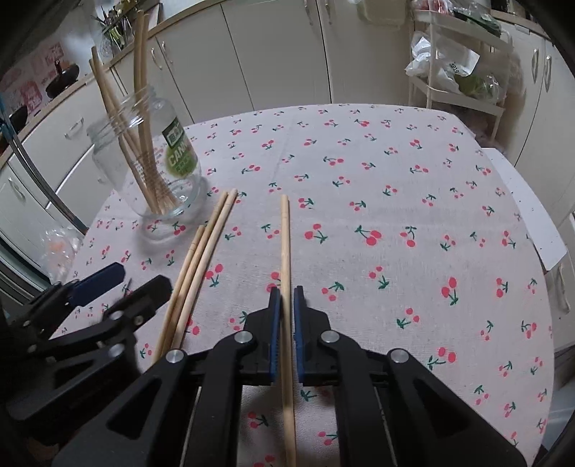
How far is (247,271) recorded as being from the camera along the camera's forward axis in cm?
14.6

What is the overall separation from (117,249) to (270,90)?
96.2 cm

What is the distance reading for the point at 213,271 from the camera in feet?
0.494

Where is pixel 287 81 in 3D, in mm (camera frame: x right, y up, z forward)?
(-9, 702, 790)

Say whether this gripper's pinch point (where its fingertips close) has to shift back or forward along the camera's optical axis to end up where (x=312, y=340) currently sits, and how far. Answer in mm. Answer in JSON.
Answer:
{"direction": "back", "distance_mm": 54}

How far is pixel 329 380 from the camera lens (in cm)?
6.1

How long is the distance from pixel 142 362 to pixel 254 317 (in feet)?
0.364

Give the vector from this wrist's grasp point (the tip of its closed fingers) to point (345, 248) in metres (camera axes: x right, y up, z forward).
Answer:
(0.035, 0.032, 0.013)

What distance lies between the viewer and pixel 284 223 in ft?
0.533

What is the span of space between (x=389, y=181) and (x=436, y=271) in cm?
8.3

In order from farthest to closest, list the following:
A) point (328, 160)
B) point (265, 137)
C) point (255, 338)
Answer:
1. point (265, 137)
2. point (328, 160)
3. point (255, 338)

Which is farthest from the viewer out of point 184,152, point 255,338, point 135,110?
point 184,152

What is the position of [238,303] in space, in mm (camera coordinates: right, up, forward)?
(-32, -39, 135)

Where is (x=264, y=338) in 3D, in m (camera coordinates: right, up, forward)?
(-0.009, -0.037, 0.077)

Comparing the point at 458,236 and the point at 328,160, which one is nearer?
the point at 458,236

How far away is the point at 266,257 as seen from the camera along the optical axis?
0.150m

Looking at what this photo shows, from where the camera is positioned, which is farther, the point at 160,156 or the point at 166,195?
the point at 166,195

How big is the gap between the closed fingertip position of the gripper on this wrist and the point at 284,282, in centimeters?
1.4

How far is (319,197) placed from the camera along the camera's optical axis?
0.170 meters

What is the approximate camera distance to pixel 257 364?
0.066m

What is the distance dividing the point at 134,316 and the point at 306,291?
100 millimetres

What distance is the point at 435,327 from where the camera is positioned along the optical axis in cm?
10.1

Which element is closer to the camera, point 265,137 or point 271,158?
point 271,158

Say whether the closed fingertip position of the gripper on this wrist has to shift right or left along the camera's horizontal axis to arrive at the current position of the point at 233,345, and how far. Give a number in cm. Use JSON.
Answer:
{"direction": "left", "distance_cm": 2.1}

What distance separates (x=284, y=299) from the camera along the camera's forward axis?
130 millimetres

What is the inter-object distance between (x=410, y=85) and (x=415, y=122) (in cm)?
71.0
